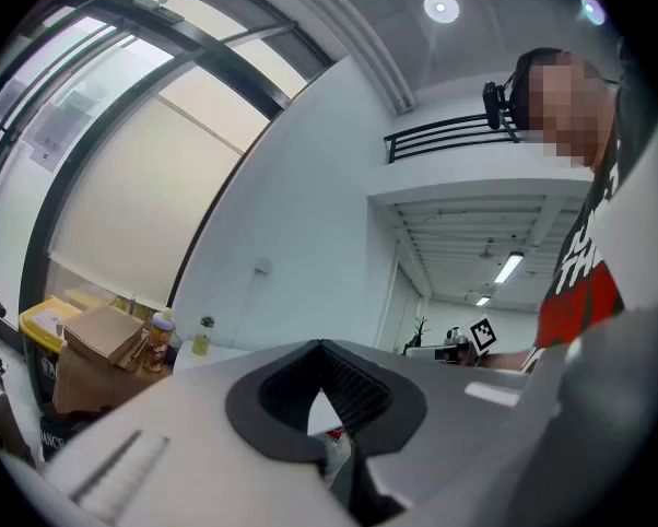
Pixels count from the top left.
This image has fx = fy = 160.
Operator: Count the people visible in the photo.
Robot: one
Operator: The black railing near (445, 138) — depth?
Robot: Approximately 1.5 metres.
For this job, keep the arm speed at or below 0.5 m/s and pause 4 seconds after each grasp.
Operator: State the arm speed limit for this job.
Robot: 0.5 m/s
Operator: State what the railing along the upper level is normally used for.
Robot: stopping people from falling
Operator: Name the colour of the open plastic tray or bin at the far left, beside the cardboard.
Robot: yellow
